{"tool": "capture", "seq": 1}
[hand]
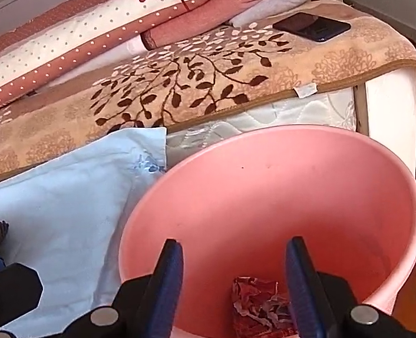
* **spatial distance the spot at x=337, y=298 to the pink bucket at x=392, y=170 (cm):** 19.7
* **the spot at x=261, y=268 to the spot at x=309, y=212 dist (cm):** 9.2
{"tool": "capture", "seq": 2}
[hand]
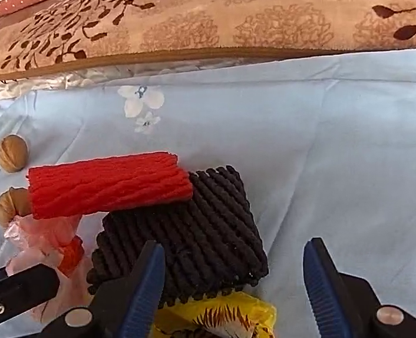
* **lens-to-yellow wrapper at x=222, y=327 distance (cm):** 14.8
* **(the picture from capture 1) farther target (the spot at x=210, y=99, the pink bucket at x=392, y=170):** spot at x=210, y=99
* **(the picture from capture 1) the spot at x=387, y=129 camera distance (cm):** 55.9
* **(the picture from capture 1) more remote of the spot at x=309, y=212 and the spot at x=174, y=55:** spot at x=174, y=55
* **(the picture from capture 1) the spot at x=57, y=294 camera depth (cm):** 29.1
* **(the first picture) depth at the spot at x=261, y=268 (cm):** 40.3
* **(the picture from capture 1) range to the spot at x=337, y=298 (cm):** 8.7
